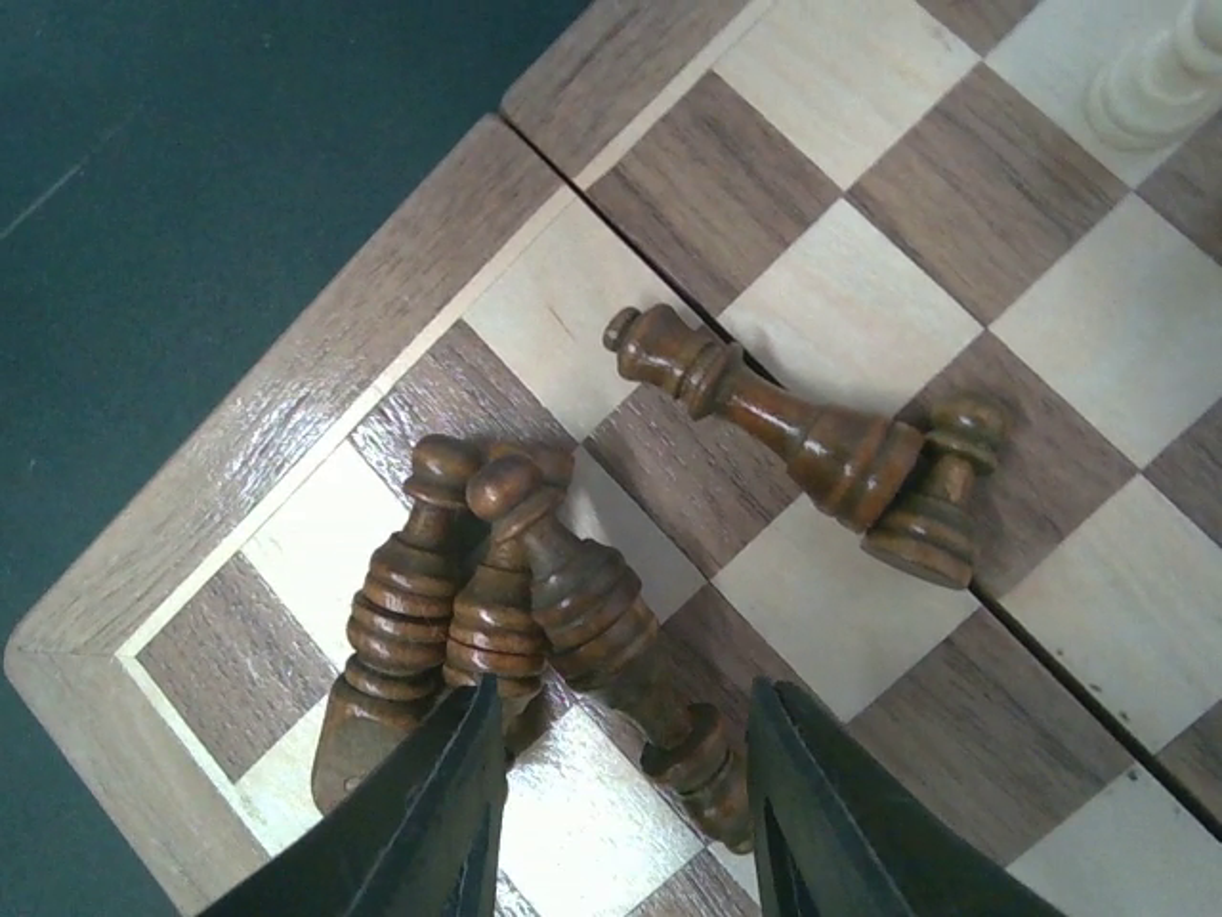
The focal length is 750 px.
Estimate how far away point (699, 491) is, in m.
0.12
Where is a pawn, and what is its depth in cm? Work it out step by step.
Position in the image: (923, 535)
Opposite edges: (912, 573), (971, 395)
Span in pixels = √((971 - 912)² + (573 - 395)²) = 188 px
Actual span ≈ 2.7 cm
Distance = focal length × actual span / span in pixels = 750 × 2.7 / 188 = 10.8 cm
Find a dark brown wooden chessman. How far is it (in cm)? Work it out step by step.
Position in the image: (592, 612)
Opposite edges: (496, 459), (733, 849)
Span in pixels = √((733 - 496)² + (849 - 459)²) = 456 px
Actual span ≈ 6.8 cm
Distance = focal length × actual span / span in pixels = 750 × 6.8 / 456 = 11.2 cm
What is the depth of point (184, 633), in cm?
13.7
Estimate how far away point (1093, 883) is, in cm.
10.9
